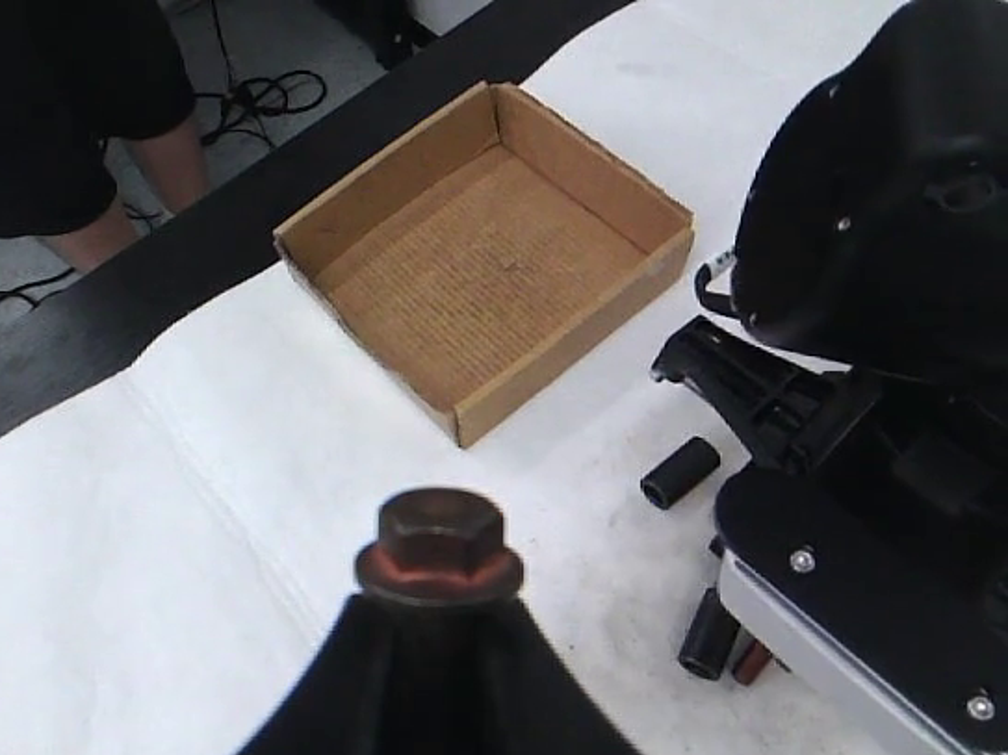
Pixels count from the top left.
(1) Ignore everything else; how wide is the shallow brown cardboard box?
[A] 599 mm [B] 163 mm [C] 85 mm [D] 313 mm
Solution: B
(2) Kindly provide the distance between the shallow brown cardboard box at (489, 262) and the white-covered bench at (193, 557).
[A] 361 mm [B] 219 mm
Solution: B
